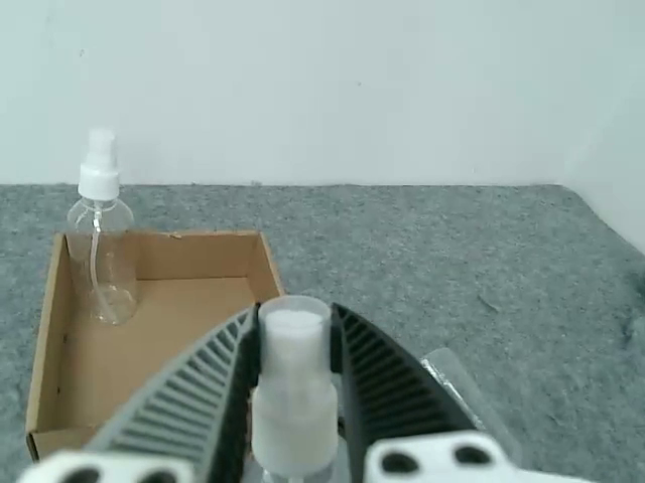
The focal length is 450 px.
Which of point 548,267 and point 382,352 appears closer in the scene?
point 382,352

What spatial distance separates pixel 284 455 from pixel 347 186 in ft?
1.816

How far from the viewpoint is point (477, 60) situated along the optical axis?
23.28 inches

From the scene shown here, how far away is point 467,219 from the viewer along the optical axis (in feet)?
2.158

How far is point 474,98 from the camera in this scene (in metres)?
0.633

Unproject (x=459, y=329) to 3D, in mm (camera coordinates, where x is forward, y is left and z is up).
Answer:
(506, -153, -93)

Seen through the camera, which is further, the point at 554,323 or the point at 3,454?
the point at 554,323

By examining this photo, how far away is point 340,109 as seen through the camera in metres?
0.580

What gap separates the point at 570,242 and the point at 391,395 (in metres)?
0.680

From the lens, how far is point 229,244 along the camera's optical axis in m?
0.449

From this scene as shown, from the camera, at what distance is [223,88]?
514 millimetres

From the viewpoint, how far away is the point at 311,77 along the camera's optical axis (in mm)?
539

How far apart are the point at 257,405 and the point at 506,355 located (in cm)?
42.8

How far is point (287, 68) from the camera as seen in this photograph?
1.712 feet

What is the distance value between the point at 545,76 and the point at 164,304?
1.938 ft

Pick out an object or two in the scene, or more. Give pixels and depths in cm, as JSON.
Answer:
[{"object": "cardboard box", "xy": [152, 332], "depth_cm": 42.1}]

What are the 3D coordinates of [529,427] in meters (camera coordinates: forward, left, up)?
(0.434, -0.198, -0.172)

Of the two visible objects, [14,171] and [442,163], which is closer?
[14,171]
